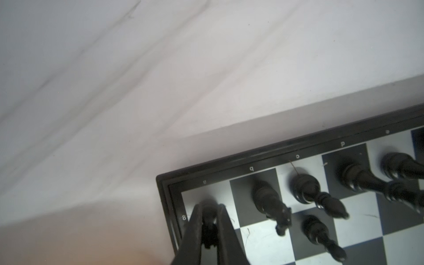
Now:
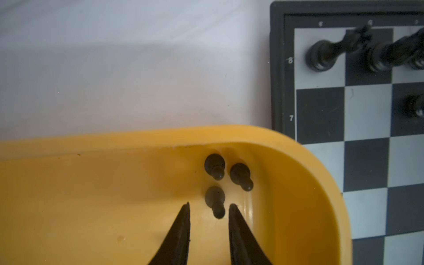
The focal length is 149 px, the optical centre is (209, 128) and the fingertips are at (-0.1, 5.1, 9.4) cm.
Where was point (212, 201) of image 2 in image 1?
out of view
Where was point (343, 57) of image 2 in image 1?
[232, 204]
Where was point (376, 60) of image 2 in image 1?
[260, 203]
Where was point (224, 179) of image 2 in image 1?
out of view
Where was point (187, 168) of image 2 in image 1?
out of view
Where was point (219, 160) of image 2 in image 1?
out of view
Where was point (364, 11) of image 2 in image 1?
[242, 163]
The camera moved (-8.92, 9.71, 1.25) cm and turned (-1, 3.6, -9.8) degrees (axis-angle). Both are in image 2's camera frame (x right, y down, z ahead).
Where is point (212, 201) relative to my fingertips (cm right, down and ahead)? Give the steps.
Same point in image 1: out of view, so can't triangulate
Depth ~ 10.9 cm
Right of the camera ~ 0.2 cm
Down from the camera ~ 5.0 cm
From the fingertips = (right, down, depth) - fingertips = (0.2, 5.0, 10.9) - (-0.1, 5.1, 9.4) = (0.3, -0.1, 1.5) cm
Between the fingers? maybe
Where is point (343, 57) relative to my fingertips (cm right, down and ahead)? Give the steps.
Same point in image 1: (232, 204)
Lens distortion: small
With the camera's turn undone = (232, 204) rotated by (1, -3.6, 9.8) degrees = (210, 202)
Disparity in y = 202 - 57 = 145 px
Pixels from centre = 202 - 128 = 74 px
Depth = (focal length * move down - pixels from centre * move ahead) / disparity = (149 * 9.71 - 74 * 1.25) / 145 = (1446.79 - 92.5) / 145 = 1354.29 / 145 = 9.3 cm
Right of the camera ~ 8.3 cm
Down from the camera ~ -4.2 cm
From the fingertips = (right, down, depth) - fingertips = (8.3, -4.2, 9.3) - (-0.1, 5.1, 9.4) = (8.4, -9.3, -0.1) cm
Between the fingers? no
